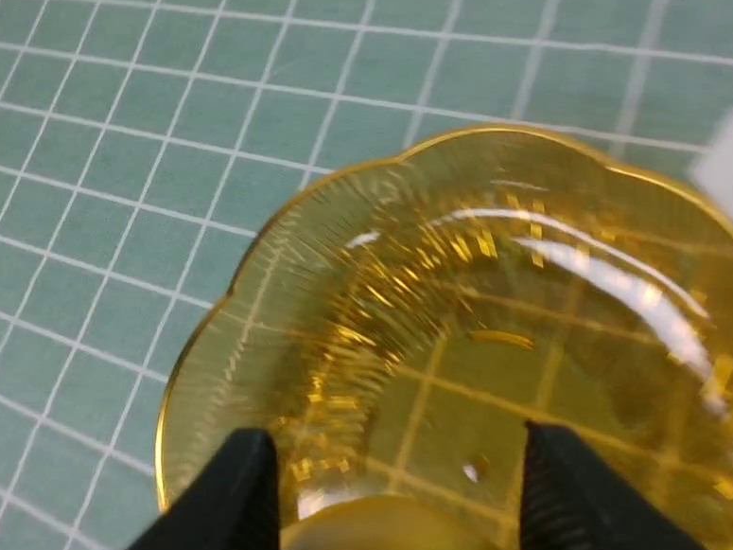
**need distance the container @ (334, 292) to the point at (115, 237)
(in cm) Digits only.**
12.7

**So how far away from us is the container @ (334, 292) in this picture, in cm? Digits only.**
34.8

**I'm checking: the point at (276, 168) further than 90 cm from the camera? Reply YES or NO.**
NO

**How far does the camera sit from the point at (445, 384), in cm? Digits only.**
33.0

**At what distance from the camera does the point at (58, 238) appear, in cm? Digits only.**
42.3

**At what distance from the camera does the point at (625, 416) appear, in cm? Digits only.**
30.4

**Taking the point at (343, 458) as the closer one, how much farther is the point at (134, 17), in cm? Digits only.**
13.3

